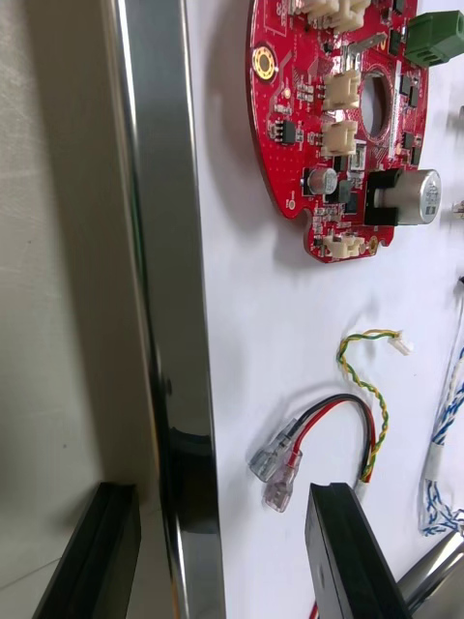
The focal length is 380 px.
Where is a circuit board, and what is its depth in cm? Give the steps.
Pixel: (287, 119)
Edge pixels: (337, 34), (337, 260)
Size in pixels = 260 - 34 = 226 px
Physical size ~ 6.3 cm
Distance from the camera = focal length * physical size / size in pixels = 380 * 6.3 / 226 = 10.6 cm
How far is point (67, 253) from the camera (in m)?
0.083
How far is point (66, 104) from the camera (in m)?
0.076
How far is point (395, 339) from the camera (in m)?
0.156
